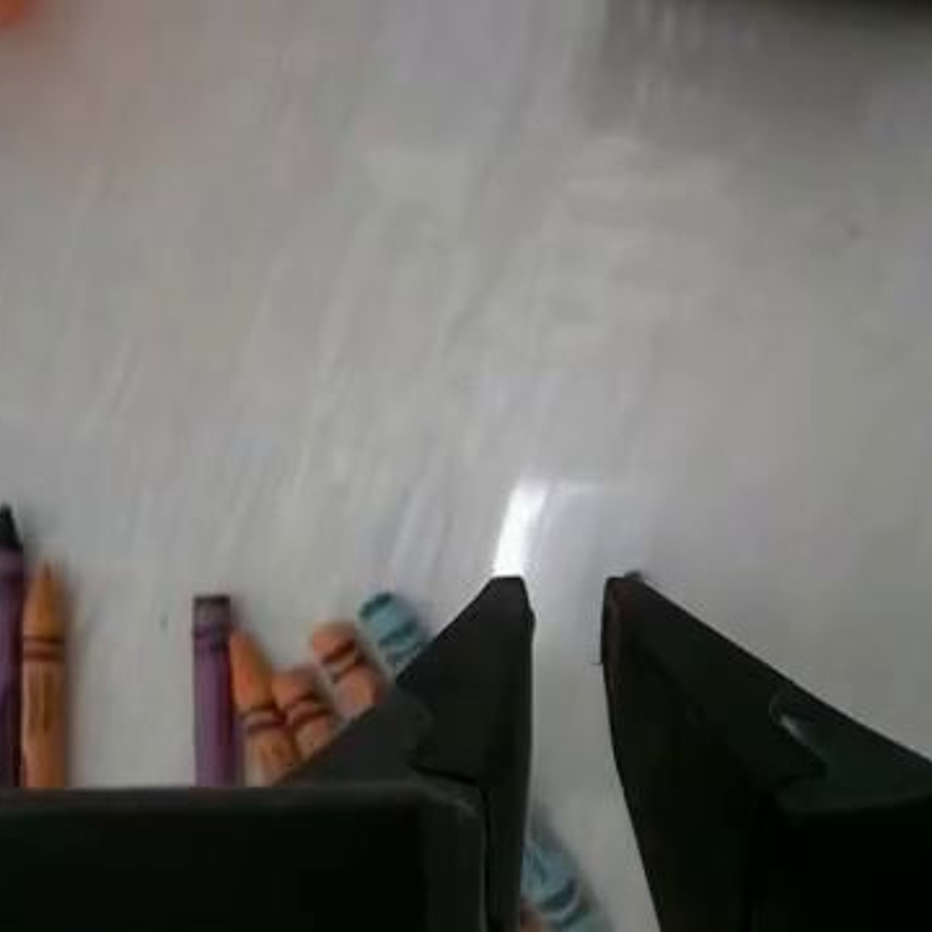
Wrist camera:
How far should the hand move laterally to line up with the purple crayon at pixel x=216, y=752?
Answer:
left 7.0 cm
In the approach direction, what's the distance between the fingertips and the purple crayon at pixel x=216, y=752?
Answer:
about 5.5 cm
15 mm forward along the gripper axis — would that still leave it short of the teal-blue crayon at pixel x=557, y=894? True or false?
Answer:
true
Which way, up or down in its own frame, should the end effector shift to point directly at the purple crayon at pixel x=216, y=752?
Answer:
down
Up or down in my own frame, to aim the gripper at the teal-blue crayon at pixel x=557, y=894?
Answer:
down
